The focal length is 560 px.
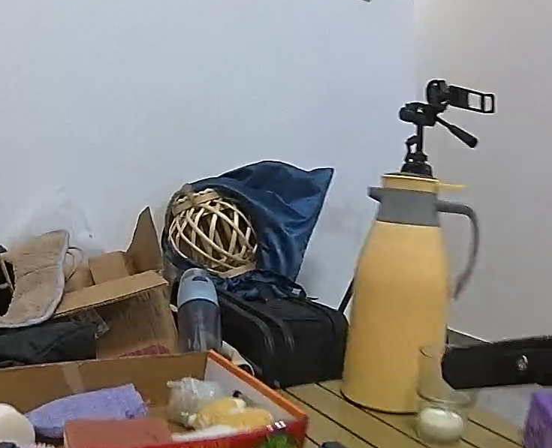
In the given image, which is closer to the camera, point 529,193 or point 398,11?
point 398,11

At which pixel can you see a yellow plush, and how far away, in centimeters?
(226,413), 54.1 centimeters

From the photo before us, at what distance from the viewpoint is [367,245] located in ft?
2.440

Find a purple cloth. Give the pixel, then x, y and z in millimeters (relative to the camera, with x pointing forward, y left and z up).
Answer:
(92, 398), at (573, 201, -192)

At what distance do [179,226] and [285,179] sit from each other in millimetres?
250

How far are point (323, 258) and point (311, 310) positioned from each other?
17.12 inches

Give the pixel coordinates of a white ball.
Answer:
[2, 427]

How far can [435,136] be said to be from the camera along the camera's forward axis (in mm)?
2759

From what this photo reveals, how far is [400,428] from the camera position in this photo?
25.92 inches

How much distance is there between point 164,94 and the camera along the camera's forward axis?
124.8cm

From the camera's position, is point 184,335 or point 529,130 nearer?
point 184,335

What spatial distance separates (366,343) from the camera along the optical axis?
719mm

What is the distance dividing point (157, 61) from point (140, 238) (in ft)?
1.542

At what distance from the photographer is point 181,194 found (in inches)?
47.02

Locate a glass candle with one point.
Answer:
(439,404)

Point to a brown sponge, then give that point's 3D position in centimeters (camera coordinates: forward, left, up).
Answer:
(116, 433), at (45.7, 13.9, -18.5)

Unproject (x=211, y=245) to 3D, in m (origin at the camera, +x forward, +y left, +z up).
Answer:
(1.149, 0.132, -0.044)

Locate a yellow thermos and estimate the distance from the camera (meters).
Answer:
[399,293], 0.694 meters

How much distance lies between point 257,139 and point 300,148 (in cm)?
12.8

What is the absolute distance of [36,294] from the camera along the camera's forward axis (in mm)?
764

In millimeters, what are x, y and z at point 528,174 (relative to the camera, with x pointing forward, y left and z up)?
(2364, -1150, 256)

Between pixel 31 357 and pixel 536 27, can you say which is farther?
pixel 536 27

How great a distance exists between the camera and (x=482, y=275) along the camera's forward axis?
8.362 feet
